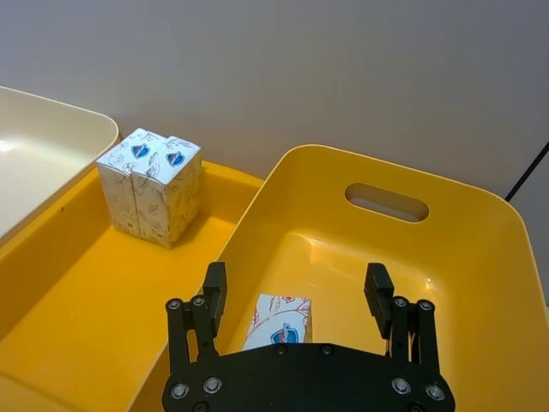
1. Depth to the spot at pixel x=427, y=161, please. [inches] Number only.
11.4
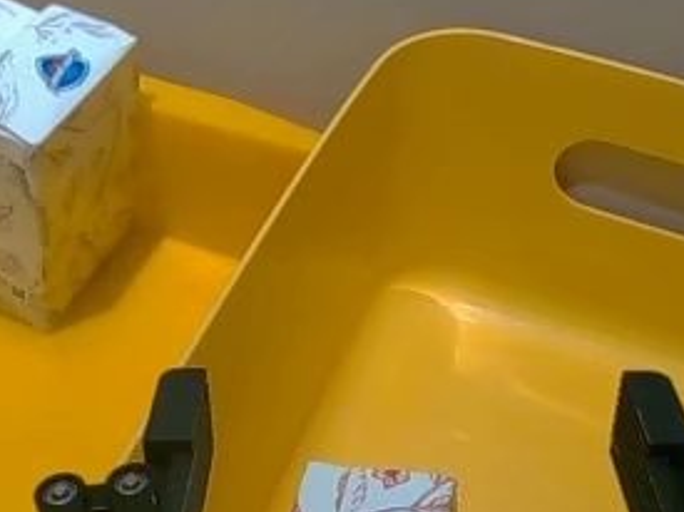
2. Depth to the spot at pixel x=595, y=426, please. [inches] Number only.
13.9
